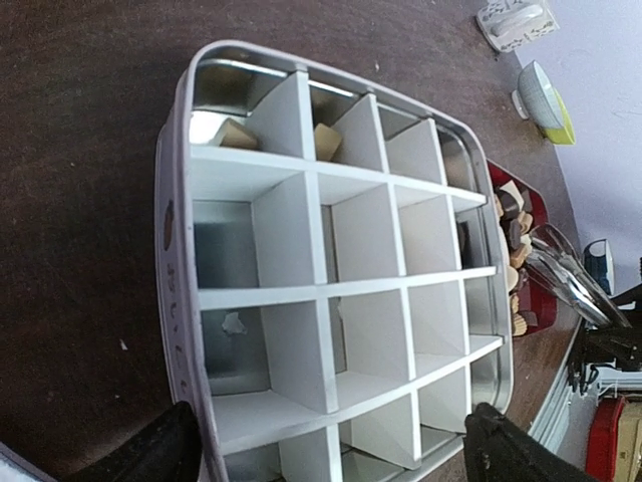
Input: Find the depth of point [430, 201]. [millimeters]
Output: About 177 mm.
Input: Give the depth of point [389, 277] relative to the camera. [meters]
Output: About 0.135 m.
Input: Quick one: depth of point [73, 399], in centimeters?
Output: About 9.8 cm.
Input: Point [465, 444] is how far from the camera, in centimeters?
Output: About 9.1 cm.
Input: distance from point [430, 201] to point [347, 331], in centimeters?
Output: About 8.3 cm.
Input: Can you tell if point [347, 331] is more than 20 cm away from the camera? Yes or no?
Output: No.
